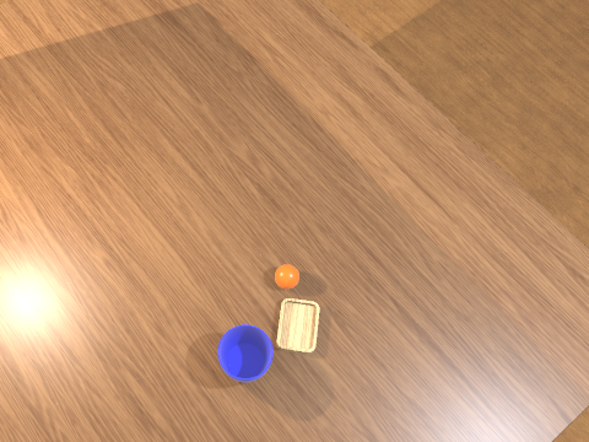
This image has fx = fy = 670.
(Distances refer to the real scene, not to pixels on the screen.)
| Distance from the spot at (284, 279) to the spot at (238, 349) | 5 inches |
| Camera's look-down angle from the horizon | 64° |
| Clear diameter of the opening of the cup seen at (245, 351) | 3 inches |
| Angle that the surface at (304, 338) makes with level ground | 0° |
